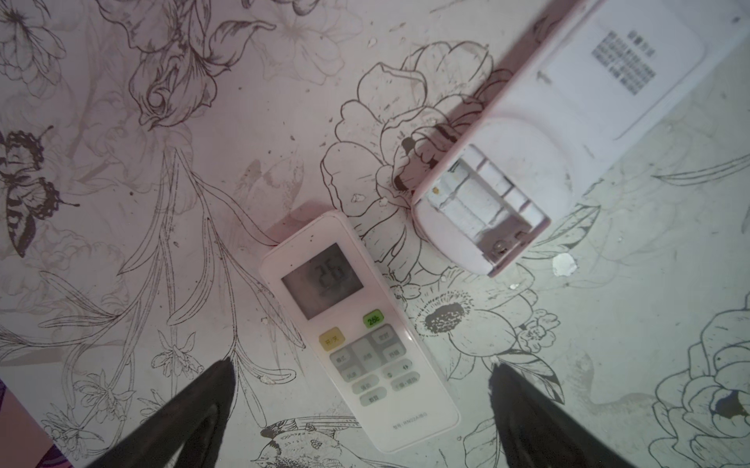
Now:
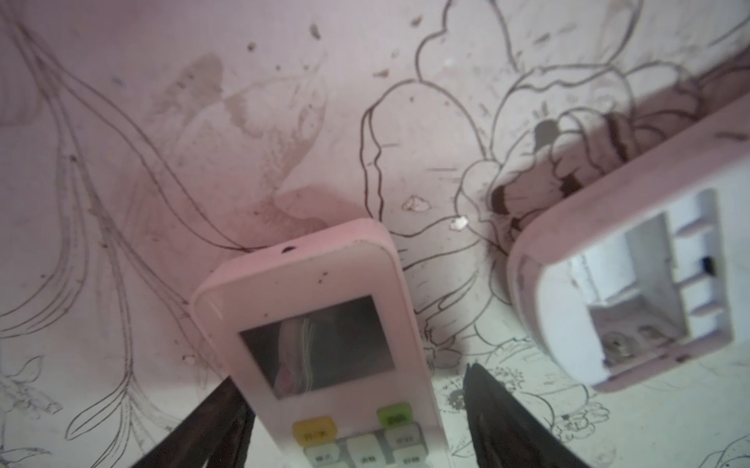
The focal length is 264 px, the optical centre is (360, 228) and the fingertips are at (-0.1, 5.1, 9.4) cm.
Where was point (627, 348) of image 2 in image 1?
[503, 246]
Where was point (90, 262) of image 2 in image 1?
[215, 269]
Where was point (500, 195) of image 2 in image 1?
[399, 180]
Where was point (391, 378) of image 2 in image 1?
[363, 293]
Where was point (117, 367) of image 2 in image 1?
[230, 333]
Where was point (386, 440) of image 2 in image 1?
[374, 340]
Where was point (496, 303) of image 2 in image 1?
[425, 244]
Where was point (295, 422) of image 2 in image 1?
[319, 335]
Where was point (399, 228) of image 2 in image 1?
[353, 212]
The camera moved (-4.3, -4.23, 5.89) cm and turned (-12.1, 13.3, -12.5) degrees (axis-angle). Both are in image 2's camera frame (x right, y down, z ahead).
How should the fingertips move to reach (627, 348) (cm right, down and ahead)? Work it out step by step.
Match in image 1: (503, 246)
Lens distortion: small
Without the rotation = (503, 246) rotated by (12.1, -13.3, 12.5) degrees = (431, 213)
Parallax in x = 431 - 627 = -196 px
Pixels from centre = 431 - 360 = 71 px
Depth = (focal length * move right - pixels from centre * move ahead) / parallax = (264 * (-4.3) - 71 * 5.89) / (-196) = (-1135.2 - 418.19) / (-196) = -1553.39 / (-196) = 7.9 cm
Right of the camera: about 8.0 cm
Down from the camera: about 3.4 cm
From the fingertips = (right, down, depth) - fingertips = (8.0, 3.4, 7.9) - (-0.1, 5.1, 9.4) = (8.1, -1.7, -1.5) cm
Would closing now pinch that exact spot? no
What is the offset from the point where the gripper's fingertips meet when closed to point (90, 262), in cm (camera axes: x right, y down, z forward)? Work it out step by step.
Match in image 1: (215, 269)
Lens distortion: small
Without the rotation = (215, 269) rotated by (12.1, -13.3, 12.5) degrees = (121, 170)
Parallax in y = 170 - 262 = -92 px
Pixels from centre = 170 - 228 = -58 px
Depth = (focal length * move down - pixels from centre * move ahead) / parallax = (264 * (-4.23) - (-58) * 5.89) / (-92) = (-1116.72 - (-341.62)) / (-92) = -775.1 / (-92) = 8.4 cm
Right of the camera = (x - centre x) * depth / focal length = (90 - 360) * 8.4 / 264 = -8.6 cm
Down from the camera = (y - centre y) * depth / focal length = (262 - 228) * 8.4 / 264 = 1.1 cm
From the fingertips = (right, down, depth) - fingertips = (-8.6, 1.1, 8.4) - (-0.1, 5.1, 9.4) = (-8.5, -4.0, -1.0) cm
Would closing now pinch that exact spot? no
